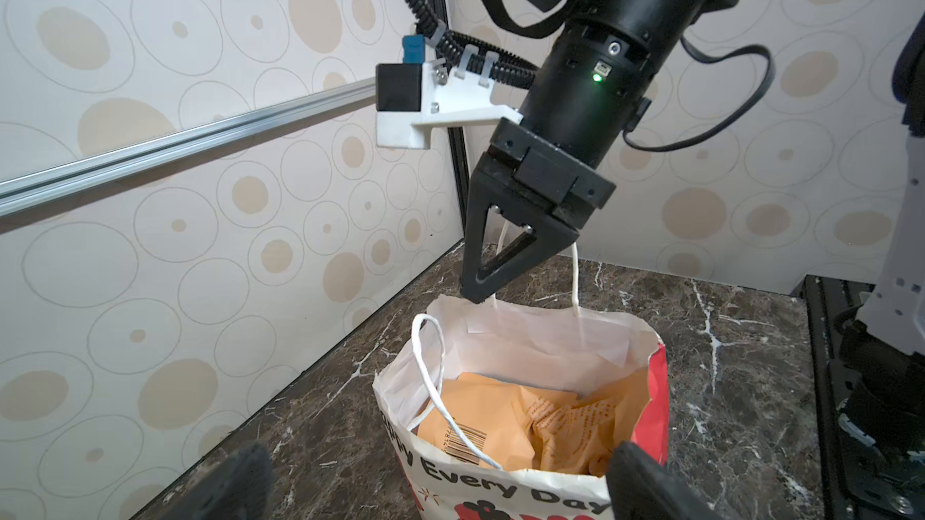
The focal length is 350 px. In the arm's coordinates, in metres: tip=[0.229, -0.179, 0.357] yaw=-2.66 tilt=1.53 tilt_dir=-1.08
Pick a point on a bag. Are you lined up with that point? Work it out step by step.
Bag: pixel (511, 515)
Where the gripper would land, going straight down: below the image
Gap right in the image ~ 0.015 m
Gap up in the image ~ 0.060 m
Image right, in the arm's axes = (cos(yaw), sin(yaw)) = (cos(-2.66), sin(-2.66)) = (-0.886, -0.463)
Image up, in the arm's axes = (-sin(yaw), cos(yaw)) = (0.463, -0.886)
Move = gap right * image right + gap up * image up = 0.015 * (-0.886, -0.463) + 0.060 * (0.463, -0.886) = (0.014, -0.060) m
Goal = tip + move = (0.229, -0.179) + (0.014, -0.060) = (0.243, -0.239) m
Distance to move = sqrt(0.014**2 + (-0.060)**2) = 0.062 m
Lined up (within 0.02 m)? 0.062 >= 0.02, so no
